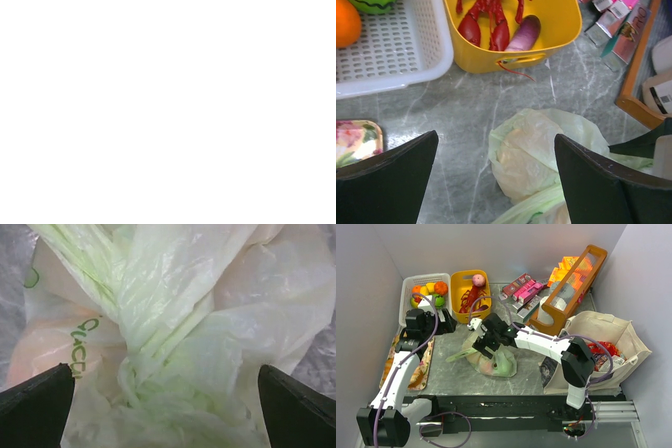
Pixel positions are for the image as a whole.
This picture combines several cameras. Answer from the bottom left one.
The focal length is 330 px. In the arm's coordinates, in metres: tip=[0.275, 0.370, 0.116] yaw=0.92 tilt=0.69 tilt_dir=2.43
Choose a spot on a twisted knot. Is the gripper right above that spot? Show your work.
Twisted knot: pixel (136, 375)
Going straight down, the gripper lands at: (164, 372)
Error right in the picture ≈ -0.012 m
Error up in the picture ≈ 0.002 m
Picture right, in the arm's axes = (cos(yaw), sin(yaw)) = (cos(0.92), sin(0.92)) = (0.606, 0.796)
Picture up, in the arm's axes = (-sin(yaw), cos(yaw)) = (-0.796, 0.606)
Move = error right * picture right + error up * picture up = -0.012 * (0.606, 0.796) + 0.002 * (-0.796, 0.606) = (-0.009, -0.008) m
New position = tip + move = (0.275, 0.370) + (-0.009, -0.008) = (0.266, 0.362) m
Length of the move = sqrt((-0.009)^2 + (-0.008)^2) = 0.012 m
Lined up (within 0.02 m)? 0.012 < 0.02, so yes
